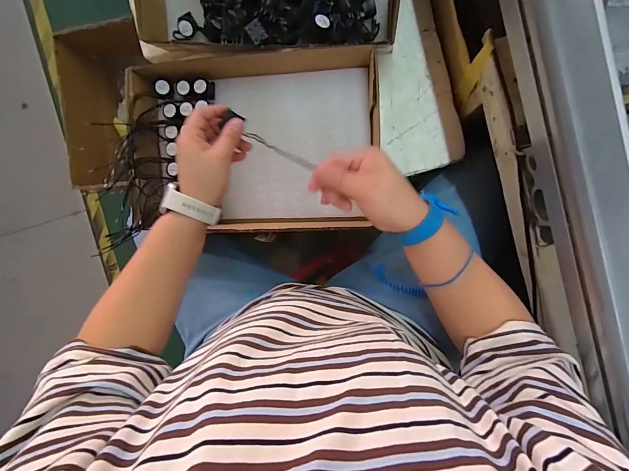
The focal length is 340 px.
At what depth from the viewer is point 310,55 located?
0.465 metres

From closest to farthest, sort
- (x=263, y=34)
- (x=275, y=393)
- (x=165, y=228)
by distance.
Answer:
(x=275, y=393) → (x=165, y=228) → (x=263, y=34)

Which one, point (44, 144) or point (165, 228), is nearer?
point (165, 228)

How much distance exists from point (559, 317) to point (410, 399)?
25.1cm

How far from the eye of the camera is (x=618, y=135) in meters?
0.267

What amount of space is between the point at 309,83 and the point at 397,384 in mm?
424

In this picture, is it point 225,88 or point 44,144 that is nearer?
point 225,88

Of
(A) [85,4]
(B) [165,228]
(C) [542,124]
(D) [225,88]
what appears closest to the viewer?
(C) [542,124]

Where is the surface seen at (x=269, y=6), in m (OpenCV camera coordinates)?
(-0.059, -0.300, 0.447)

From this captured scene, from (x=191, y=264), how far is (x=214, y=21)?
362 mm

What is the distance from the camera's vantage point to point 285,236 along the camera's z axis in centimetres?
101.7

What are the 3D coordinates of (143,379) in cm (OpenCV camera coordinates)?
(-15.7, 13.2, 31.3)

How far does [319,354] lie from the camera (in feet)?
0.906

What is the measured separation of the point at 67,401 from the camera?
0.271m

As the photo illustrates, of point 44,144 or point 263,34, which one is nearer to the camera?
point 263,34

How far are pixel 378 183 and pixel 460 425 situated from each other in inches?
7.94

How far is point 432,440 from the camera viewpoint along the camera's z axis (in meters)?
0.216

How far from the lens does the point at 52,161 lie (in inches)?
51.72

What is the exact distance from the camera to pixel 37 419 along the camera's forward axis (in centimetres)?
26.2

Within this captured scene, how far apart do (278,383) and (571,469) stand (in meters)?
0.185

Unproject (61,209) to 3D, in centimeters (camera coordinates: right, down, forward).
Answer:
(-102.7, -10.5, 138.3)

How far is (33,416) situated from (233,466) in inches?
7.23

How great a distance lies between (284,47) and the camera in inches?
18.37
